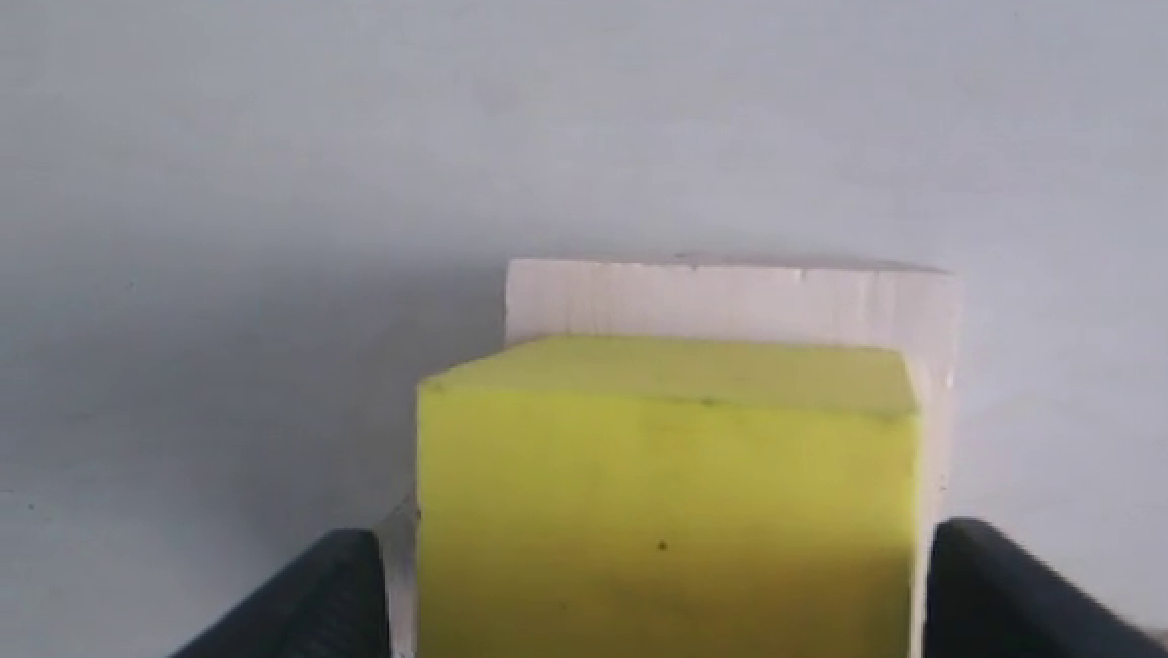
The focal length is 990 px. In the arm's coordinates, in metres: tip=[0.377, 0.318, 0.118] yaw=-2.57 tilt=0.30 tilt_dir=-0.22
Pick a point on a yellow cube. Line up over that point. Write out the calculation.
Yellow cube: at (669, 537)
Where the gripper would land: (658, 601)
Error right in the image ≈ 0.002 m
Error up in the image ≈ 0.010 m
Image right, in the arm's axes = (cos(yaw), sin(yaw)) = (cos(-2.57), sin(-2.57)) = (-0.841, -0.541)
Image up, in the arm's axes = (-sin(yaw), cos(yaw)) = (0.541, -0.841)
Move = error right · image right + error up · image up = 0.002 · (-0.841, -0.541) + 0.010 · (0.541, -0.841) = (0.004, -0.009) m
New position = tip + move = (0.377, 0.318) + (0.004, -0.009) = (0.381, 0.309) m
Length of the move = √(0.004² + (-0.009)²) = 0.010 m
Lined up already (within 0.02 m)? 0.010 < 0.02, so yes
